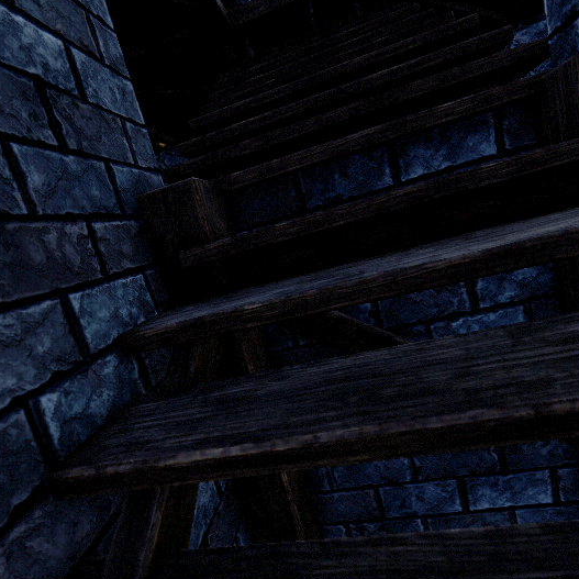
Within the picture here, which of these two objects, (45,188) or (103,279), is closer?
(45,188)

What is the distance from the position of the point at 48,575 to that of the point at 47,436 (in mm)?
255

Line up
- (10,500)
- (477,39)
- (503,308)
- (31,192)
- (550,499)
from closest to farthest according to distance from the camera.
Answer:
(10,500)
(31,192)
(503,308)
(550,499)
(477,39)

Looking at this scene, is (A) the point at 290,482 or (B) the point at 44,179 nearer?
(B) the point at 44,179

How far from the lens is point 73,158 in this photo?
1001mm

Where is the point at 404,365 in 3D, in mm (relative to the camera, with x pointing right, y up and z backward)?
(249, -165, -772)

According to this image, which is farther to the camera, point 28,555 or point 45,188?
point 45,188

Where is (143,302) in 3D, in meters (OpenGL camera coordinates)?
(-0.49, -0.05, -1.17)

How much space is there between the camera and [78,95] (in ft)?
3.58

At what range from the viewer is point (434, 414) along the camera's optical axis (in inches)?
22.7

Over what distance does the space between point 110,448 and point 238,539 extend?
3.21 ft

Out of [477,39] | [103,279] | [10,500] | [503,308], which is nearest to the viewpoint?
[10,500]

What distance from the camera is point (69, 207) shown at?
945 millimetres

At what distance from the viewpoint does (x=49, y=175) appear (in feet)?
2.96

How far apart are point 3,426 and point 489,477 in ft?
5.90

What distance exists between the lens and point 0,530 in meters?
0.60

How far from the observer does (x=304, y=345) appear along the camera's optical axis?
157 centimetres

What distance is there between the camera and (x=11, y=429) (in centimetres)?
66

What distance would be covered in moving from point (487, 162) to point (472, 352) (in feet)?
2.94

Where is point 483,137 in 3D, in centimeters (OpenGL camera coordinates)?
(70, 55, -131)

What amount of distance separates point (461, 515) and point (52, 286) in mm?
1905

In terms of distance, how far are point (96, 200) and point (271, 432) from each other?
2.87ft

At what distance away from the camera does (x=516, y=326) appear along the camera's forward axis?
814 millimetres
